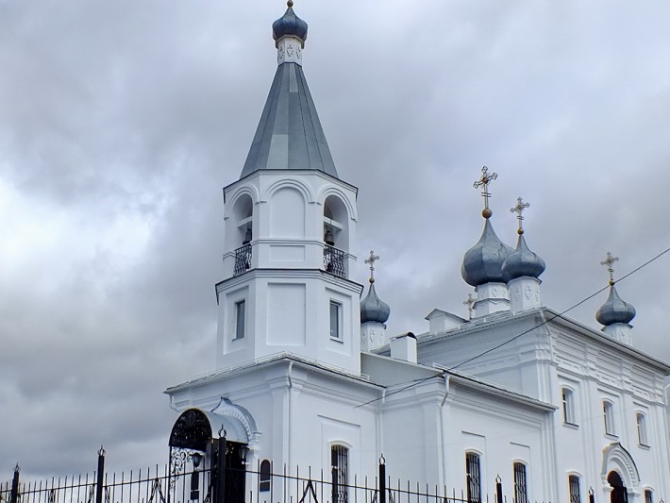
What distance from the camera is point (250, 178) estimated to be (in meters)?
22.7

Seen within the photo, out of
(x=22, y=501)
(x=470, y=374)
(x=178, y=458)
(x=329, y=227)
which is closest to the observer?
(x=22, y=501)

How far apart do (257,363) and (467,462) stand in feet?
19.0

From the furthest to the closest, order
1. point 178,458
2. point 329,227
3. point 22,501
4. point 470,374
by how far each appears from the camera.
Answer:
1. point 470,374
2. point 329,227
3. point 178,458
4. point 22,501

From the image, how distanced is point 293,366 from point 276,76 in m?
9.26

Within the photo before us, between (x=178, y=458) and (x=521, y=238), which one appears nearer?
(x=178, y=458)

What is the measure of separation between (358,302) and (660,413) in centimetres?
1429

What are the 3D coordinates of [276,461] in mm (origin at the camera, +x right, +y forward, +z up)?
(-1244, 19131, -4429)

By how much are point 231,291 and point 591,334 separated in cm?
1198

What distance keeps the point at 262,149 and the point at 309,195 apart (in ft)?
6.59

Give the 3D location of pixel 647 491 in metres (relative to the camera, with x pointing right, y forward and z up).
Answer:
(9.80, 29.20, -7.53)

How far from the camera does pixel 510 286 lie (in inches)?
1153

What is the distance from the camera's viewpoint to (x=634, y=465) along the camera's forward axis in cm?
2844

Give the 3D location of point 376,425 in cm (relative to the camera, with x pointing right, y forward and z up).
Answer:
(100, 2180, -414)

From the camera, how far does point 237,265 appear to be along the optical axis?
74.1 feet

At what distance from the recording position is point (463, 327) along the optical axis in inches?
1110

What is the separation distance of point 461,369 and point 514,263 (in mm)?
3965

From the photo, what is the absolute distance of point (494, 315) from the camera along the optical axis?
29.4m

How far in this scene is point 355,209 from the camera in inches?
919

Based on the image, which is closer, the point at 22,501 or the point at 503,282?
the point at 22,501

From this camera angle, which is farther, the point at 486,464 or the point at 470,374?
the point at 470,374

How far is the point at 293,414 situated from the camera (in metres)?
19.5

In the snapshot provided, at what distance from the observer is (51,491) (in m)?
13.1
